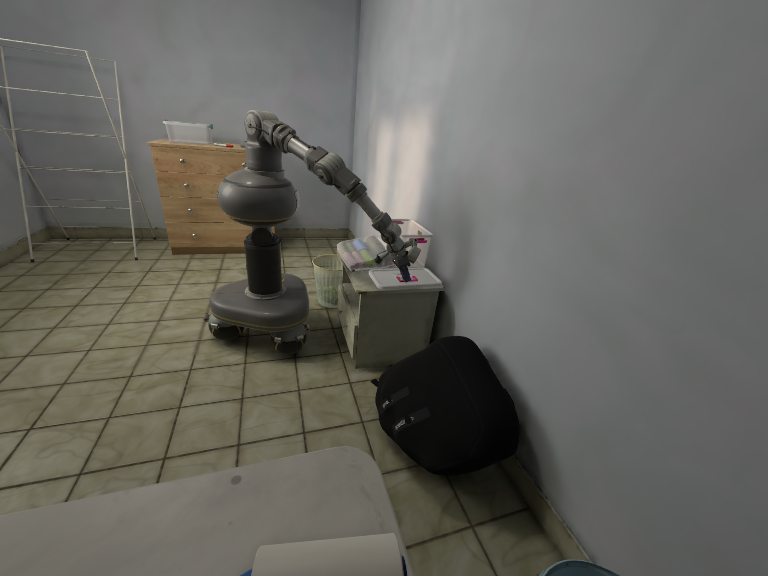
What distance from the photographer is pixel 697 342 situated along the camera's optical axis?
624mm

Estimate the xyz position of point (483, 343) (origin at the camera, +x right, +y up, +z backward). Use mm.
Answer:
(386, -215, -1274)

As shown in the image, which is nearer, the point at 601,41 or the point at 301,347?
the point at 601,41

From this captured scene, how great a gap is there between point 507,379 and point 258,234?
3.874 ft

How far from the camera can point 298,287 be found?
1.74m

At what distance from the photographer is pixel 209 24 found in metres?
2.38

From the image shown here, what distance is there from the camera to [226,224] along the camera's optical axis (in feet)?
8.49

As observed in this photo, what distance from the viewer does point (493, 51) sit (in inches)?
44.60

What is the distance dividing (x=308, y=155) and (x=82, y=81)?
232.7cm

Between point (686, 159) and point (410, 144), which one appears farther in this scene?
point (410, 144)

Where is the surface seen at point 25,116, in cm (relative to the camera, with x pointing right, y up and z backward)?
(-250.7, 119.9, -229.8)

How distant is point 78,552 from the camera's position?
256 millimetres

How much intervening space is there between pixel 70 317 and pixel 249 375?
3.639ft

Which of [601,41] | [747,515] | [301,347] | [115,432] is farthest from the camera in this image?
[301,347]

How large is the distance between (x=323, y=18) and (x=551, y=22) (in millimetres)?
2343

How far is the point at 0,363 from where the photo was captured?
140.3cm

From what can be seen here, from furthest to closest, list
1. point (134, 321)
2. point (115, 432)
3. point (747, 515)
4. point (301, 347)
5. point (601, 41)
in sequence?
point (134, 321) > point (301, 347) > point (115, 432) > point (601, 41) > point (747, 515)

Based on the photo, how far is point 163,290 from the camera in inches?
82.10

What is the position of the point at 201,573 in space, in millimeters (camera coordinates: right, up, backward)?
(-140, -219, -252)

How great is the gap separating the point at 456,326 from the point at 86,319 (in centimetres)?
191.5

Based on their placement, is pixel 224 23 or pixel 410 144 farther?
pixel 224 23

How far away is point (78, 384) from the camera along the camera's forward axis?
4.405 ft

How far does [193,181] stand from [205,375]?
1605 mm
